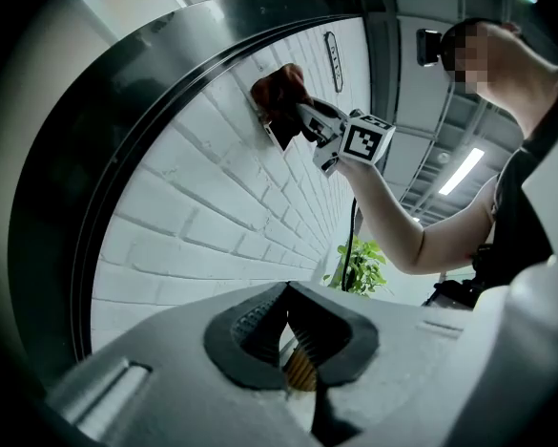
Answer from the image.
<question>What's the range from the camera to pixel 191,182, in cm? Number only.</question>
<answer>18.8</answer>
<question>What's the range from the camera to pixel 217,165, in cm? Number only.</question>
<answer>21.3</answer>
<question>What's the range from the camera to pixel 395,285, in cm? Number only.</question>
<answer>324.5</answer>
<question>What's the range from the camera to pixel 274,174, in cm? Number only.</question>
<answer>33.4</answer>
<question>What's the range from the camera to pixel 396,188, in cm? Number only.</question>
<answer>244.3</answer>
